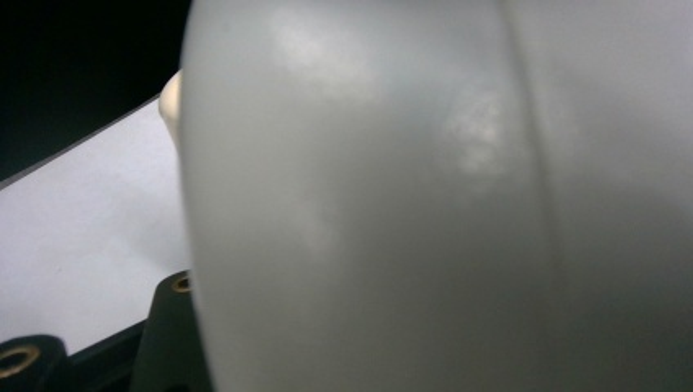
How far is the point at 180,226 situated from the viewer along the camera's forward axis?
1.221ft

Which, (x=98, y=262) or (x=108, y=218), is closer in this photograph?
(x=98, y=262)

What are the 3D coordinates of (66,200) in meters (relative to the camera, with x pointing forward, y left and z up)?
(0.392, 0.311, -0.005)

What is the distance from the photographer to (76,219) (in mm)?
374

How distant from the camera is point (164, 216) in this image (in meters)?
0.380

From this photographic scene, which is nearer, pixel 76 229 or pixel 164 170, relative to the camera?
pixel 76 229

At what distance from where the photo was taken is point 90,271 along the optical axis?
334 mm

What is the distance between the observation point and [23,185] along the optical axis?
1.329 ft

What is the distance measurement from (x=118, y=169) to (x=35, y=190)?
0.285 feet

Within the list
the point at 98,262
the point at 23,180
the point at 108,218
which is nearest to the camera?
the point at 98,262

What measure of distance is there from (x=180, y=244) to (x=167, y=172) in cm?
11.2

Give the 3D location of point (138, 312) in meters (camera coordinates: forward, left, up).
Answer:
(0.309, 0.182, -0.103)

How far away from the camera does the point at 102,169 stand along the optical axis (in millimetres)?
425

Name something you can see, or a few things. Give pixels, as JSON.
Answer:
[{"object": "white bottle", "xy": [425, 213]}]

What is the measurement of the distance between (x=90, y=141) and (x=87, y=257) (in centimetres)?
19.1

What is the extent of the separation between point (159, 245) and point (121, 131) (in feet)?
0.690

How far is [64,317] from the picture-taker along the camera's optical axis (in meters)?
0.305

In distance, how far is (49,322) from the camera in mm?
302
